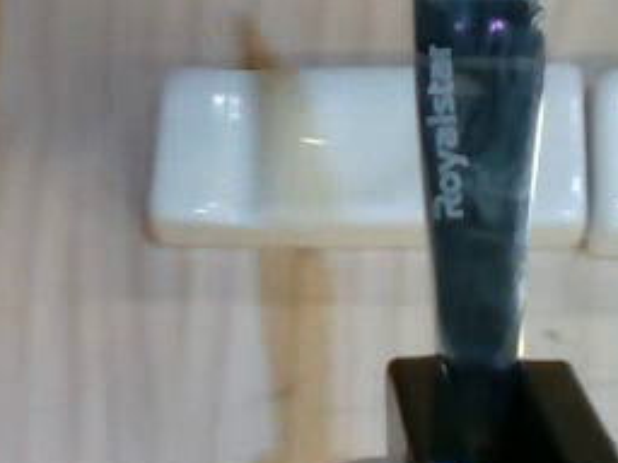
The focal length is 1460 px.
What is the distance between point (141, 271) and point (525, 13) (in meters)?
0.215

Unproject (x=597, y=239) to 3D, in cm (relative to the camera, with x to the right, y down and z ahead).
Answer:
(6.9, 0.2, 35.4)

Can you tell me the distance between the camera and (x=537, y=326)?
1.185ft

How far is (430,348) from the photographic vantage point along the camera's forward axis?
363 mm

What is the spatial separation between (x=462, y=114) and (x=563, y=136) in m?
0.183

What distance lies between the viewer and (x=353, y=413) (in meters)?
0.361

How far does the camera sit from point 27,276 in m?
0.374

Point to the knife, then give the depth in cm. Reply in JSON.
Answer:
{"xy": [471, 20], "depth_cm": 17.2}

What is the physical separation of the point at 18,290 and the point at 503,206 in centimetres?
22.0

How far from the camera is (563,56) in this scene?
37.5 cm

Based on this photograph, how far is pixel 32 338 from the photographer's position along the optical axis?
0.370 m

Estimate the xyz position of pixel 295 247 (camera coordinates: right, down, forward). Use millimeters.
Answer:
(-3, 4, 369)

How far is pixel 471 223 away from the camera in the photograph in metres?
0.178

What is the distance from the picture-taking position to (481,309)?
7.08 inches

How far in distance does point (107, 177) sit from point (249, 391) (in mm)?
68
